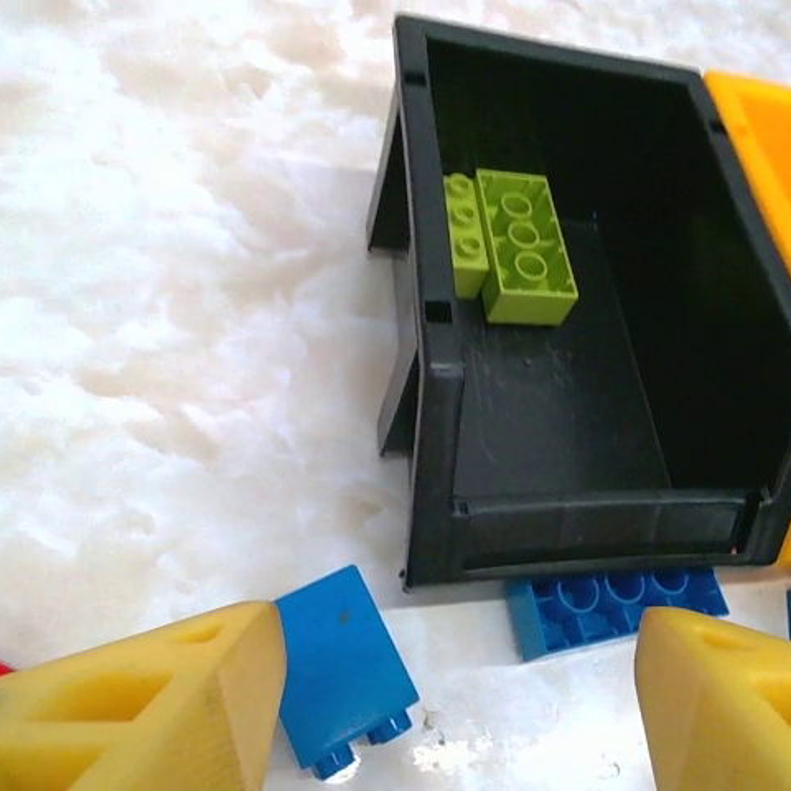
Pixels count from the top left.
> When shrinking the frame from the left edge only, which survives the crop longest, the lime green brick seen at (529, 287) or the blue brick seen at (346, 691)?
the lime green brick
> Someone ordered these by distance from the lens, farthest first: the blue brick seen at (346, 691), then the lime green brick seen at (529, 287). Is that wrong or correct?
wrong
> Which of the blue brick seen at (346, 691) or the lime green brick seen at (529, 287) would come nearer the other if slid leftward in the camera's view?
the lime green brick
